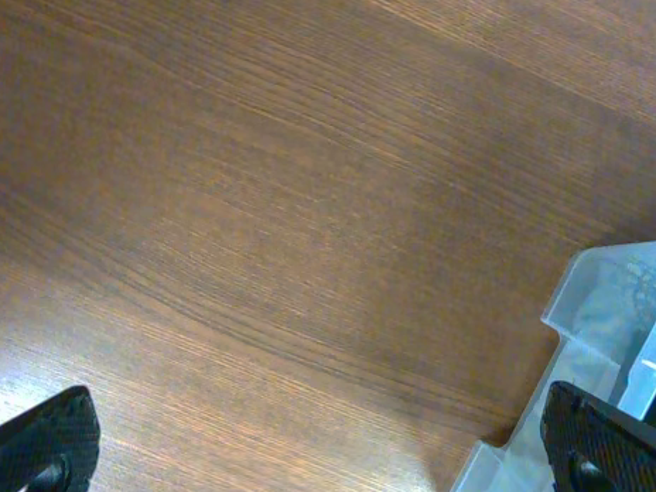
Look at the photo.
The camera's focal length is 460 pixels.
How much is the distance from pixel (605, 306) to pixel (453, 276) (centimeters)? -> 10.3 cm
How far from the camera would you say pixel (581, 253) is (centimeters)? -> 35.2 cm
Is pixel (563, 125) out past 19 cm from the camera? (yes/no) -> yes
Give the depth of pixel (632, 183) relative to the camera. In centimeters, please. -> 35.3 cm
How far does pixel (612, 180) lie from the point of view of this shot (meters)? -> 0.352 m
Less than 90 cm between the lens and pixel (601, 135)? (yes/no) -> yes
